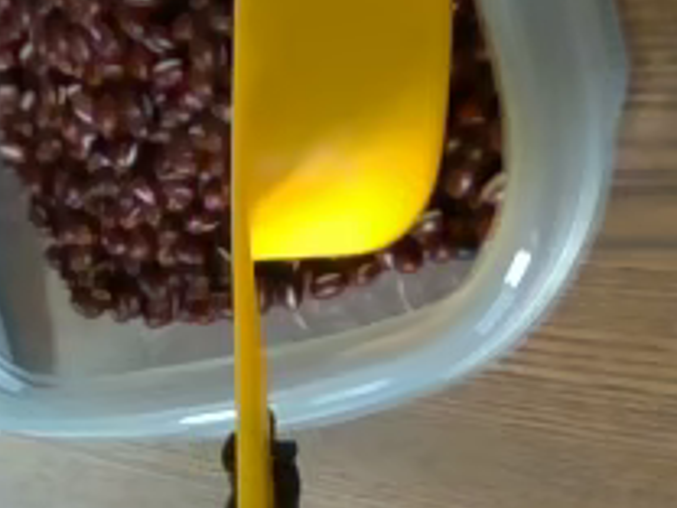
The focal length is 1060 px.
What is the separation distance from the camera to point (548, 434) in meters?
0.224

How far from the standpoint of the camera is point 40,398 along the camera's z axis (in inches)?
8.18

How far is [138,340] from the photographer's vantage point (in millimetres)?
229

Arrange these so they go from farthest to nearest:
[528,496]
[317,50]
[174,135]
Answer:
[528,496] → [174,135] → [317,50]

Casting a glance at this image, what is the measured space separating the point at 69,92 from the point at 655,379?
0.131m

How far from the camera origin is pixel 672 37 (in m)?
0.190

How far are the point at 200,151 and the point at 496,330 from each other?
80 mm

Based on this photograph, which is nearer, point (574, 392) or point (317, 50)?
point (317, 50)

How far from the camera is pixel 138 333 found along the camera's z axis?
22.8 centimetres

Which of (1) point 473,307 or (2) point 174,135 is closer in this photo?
(1) point 473,307

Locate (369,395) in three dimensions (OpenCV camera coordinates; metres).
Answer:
(0.004, 0.021, 0.160)

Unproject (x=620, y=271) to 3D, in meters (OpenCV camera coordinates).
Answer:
(0.054, 0.003, 0.207)

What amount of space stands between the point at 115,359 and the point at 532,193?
126 millimetres

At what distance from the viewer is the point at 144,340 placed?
0.228 meters

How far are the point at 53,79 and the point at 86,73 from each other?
11 millimetres

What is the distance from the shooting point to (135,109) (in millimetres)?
207

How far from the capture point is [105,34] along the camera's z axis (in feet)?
0.672

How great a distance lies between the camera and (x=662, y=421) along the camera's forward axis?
0.210m

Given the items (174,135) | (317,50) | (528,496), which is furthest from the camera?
(528,496)

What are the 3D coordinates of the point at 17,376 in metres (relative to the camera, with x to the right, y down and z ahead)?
(-0.066, 0.025, 0.214)

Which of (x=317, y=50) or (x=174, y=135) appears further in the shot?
(x=174, y=135)

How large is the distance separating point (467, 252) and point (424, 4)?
0.048 m
